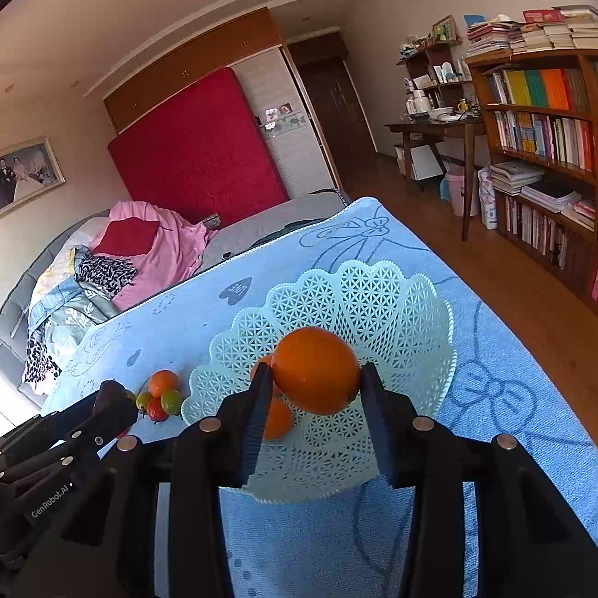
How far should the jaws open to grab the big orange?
For the big orange, the width is 41 millimetres.
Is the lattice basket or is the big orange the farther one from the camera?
For the lattice basket versus the big orange, the deeper object is the lattice basket.
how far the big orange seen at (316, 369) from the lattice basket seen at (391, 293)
The actual distance between the big orange and the lattice basket is close to 143 millimetres.
